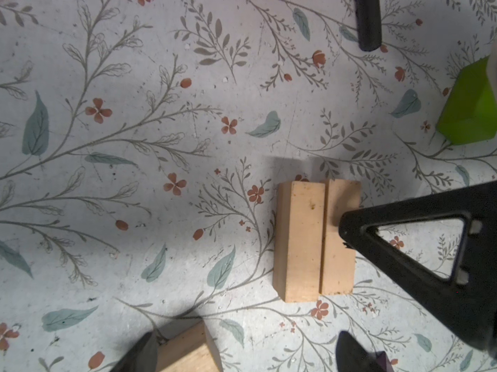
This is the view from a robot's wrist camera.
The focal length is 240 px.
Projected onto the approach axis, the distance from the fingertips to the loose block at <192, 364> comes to 1.1 in.
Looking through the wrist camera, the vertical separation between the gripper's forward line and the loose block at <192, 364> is 2.1 in down.
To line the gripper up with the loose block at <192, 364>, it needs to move 1.2 in to the left.
